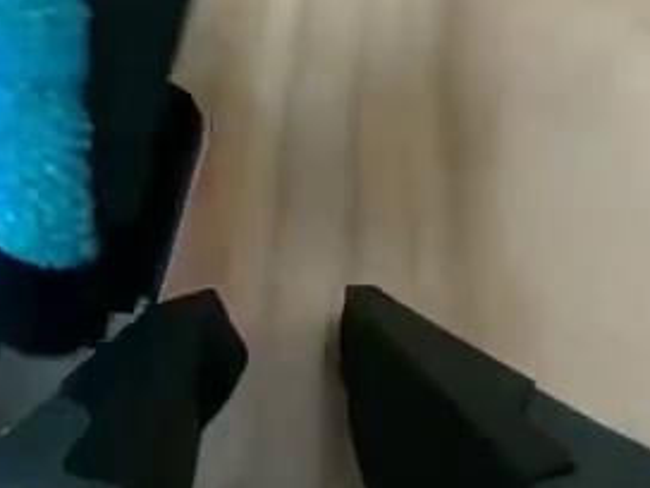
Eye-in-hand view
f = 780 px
Would you say the spot at pixel [319, 240] lies more than 20cm from where the camera is?
no
does the spot at pixel [371, 302] sit closer to the lens than the spot at pixel [125, 407] does
no
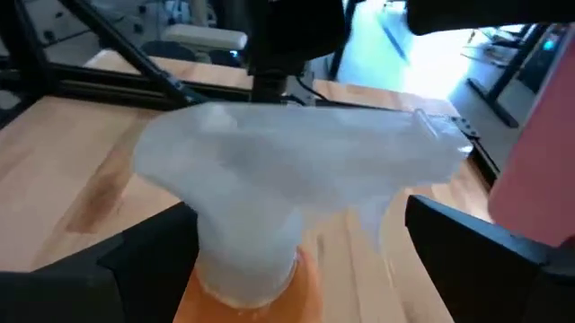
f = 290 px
Would you say the spot at pixel [99, 90] lies more than 23cm from where the camera is?
yes
does the spot at pixel [510, 113] sit closer to the lens than the spot at pixel [29, 253] does
no
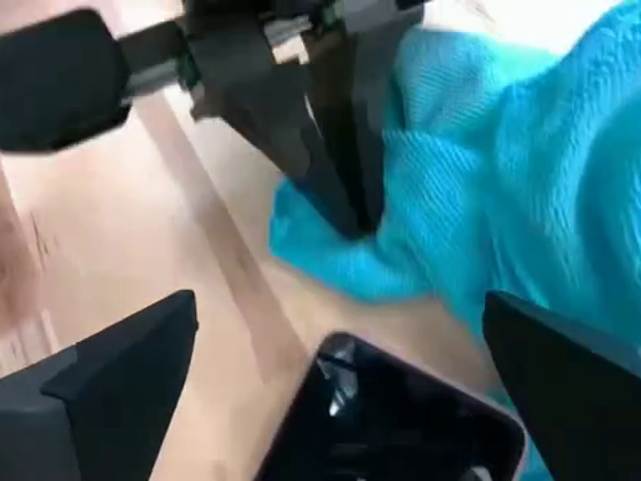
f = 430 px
Would you say the spot at pixel [241, 100] lies more than 5cm from where the camera is?
yes
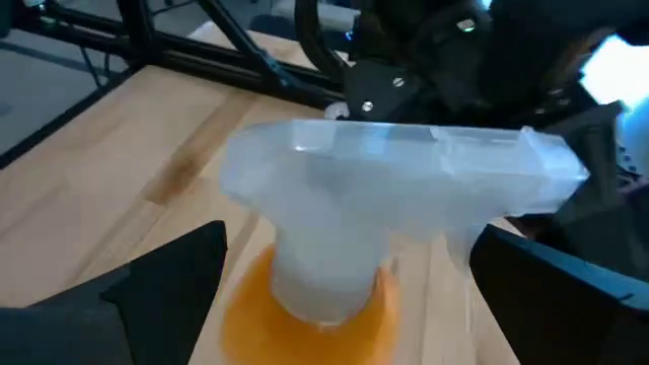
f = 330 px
Would you say the spot at pixel [371, 89] lies more than 30cm from where the camera is?
no
